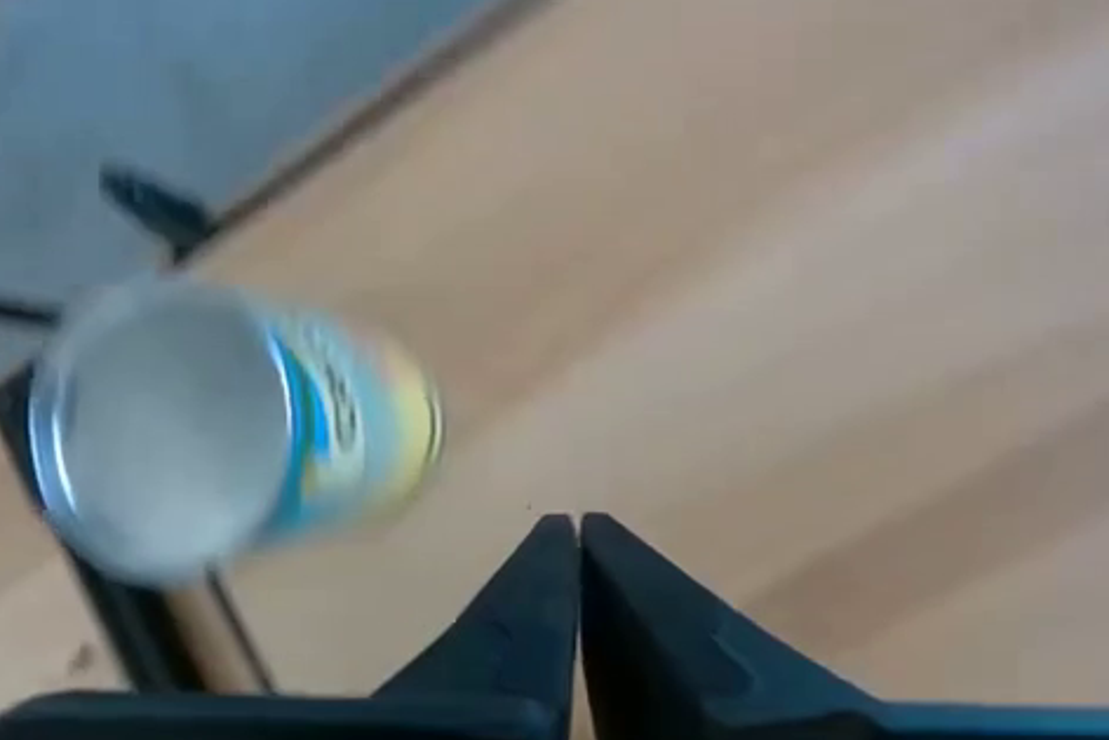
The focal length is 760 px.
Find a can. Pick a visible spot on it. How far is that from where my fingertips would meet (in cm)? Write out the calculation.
Where the fingertips would meet: pixel (570, 546), depth ≈ 11.0 cm
Can: pixel (224, 431), depth ≈ 16.9 cm
Ahead = object depth - fingertip depth = 16.9 - 11.0 = 5.9 cm
Right of the fingertips ≈ -7.1 cm
Down from the fingertips ≈ -1.5 cm
Total distance = √(ahead² + right² + down²) = √(5.9² + (-7.1)² + (-1.5)²) = 9.4 cm
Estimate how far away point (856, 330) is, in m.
0.225
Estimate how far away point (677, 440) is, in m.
0.238
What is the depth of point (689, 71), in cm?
23.9
